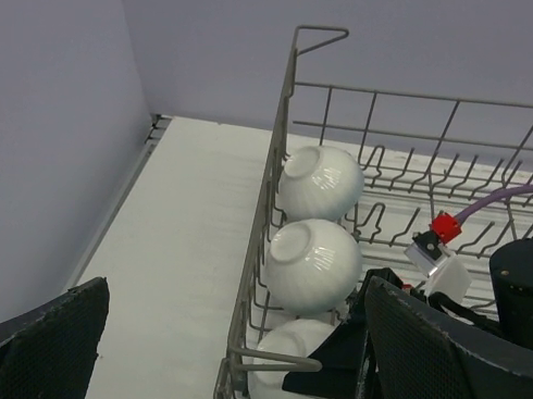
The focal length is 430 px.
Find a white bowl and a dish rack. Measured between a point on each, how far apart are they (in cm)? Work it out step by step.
White bowl: at (312, 270), depth ≈ 44.5 cm
Dish rack: at (424, 170), depth ≈ 68.9 cm
Gap across the image ≈ 25.9 cm
Depth gap = 68.9 - 44.5 = 24.4 cm
Distance = sqrt(gap across the image^2 + depth gap^2) = sqrt(25.9^2 + 24.4^2) = 35.6 cm
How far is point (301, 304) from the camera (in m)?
0.45
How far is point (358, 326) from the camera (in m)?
0.31
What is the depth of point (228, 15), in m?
0.62
